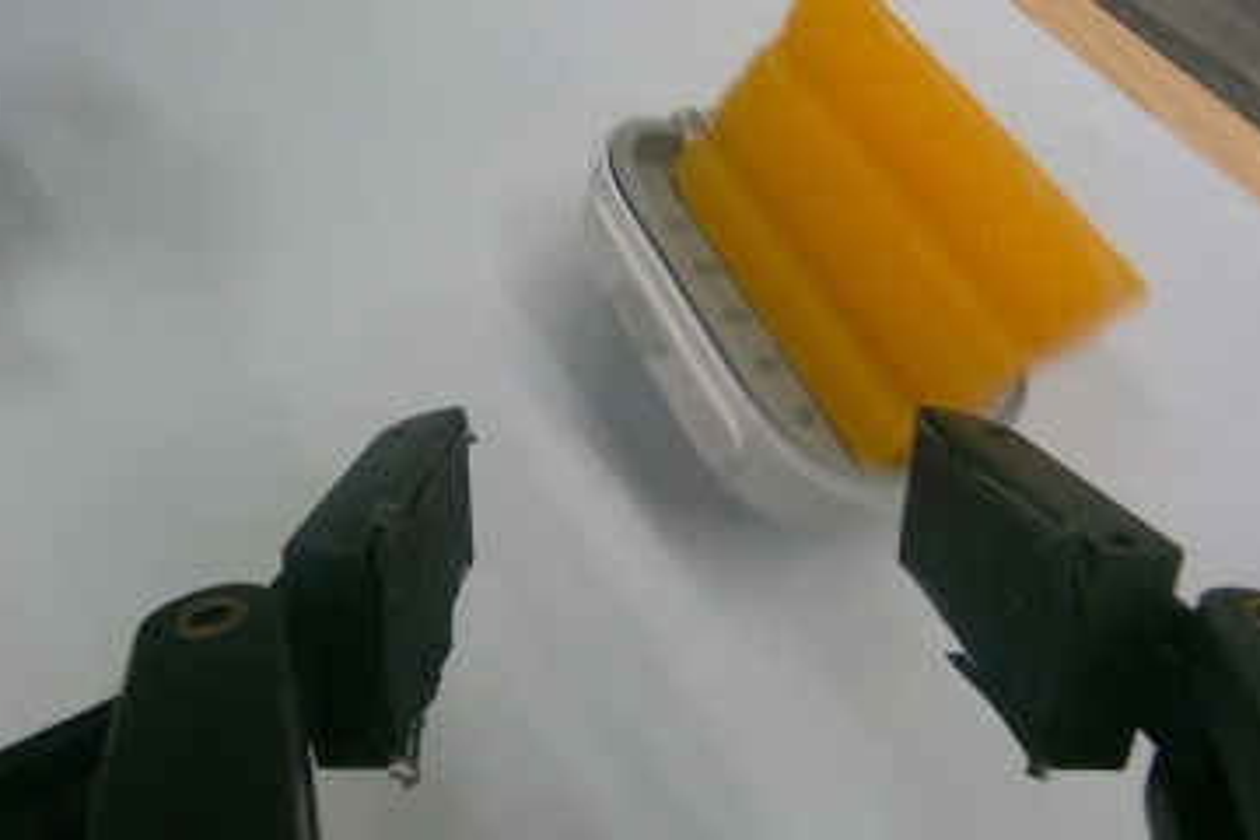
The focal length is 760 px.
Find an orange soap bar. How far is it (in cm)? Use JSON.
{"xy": [922, 267], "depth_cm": 17.7}
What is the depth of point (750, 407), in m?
0.184
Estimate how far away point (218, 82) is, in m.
0.287
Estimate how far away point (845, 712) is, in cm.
19.8
